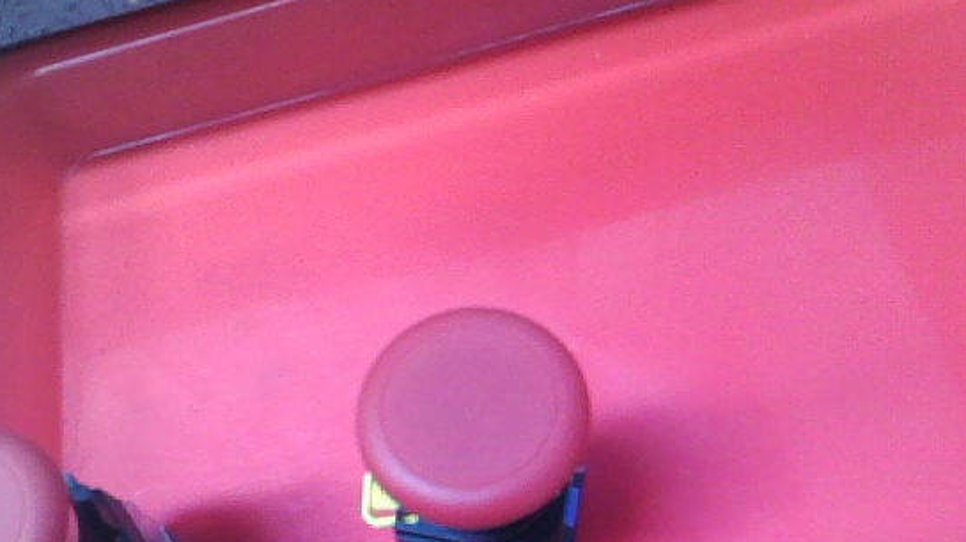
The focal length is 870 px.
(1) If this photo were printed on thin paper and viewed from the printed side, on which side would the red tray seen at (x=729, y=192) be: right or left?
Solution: Right
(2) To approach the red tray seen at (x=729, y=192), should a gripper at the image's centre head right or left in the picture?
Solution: Right
